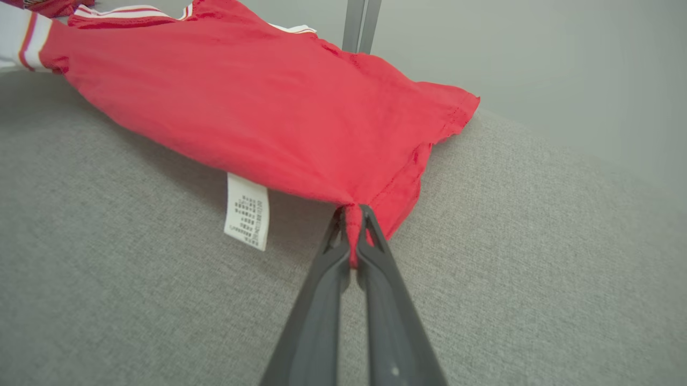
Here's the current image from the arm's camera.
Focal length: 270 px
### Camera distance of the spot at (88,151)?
195 mm

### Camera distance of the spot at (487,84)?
596 mm

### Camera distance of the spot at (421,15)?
563 mm

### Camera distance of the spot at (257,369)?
133 mm

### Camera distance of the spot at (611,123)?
542 mm

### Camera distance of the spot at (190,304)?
146 mm

